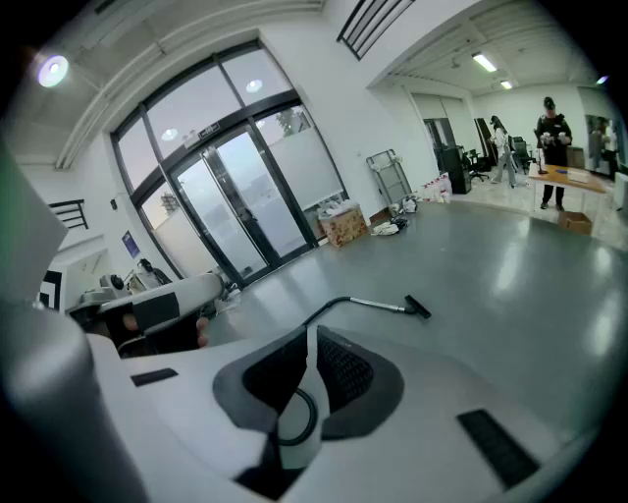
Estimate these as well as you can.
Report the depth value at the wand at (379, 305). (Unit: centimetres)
107.0
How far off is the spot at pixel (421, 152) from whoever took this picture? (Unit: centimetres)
226.6
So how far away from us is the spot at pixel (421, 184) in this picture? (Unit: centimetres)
246.3
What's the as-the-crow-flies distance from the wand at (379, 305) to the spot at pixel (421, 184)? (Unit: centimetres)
284.4
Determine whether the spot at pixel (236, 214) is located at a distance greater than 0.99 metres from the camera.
Yes.
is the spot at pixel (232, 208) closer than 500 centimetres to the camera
Yes.
